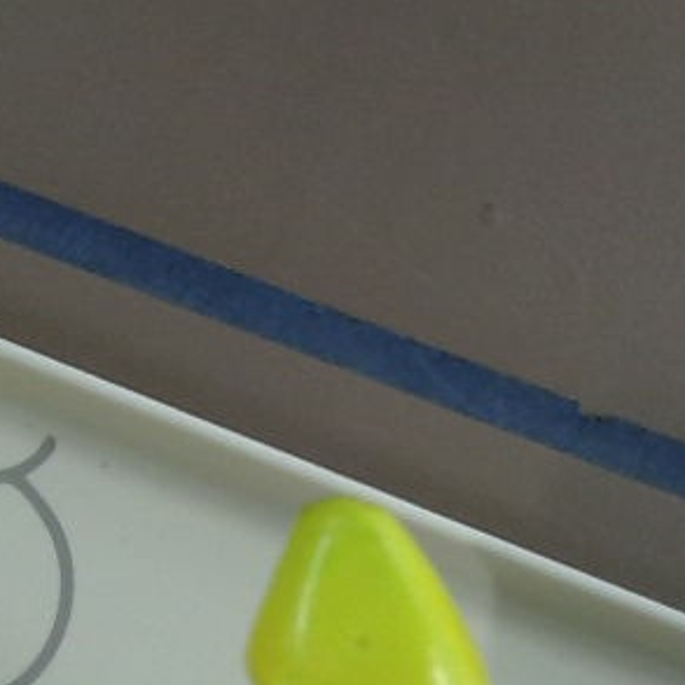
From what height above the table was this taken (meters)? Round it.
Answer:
~0.19 m
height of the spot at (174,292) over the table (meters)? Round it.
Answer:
~0.00 m
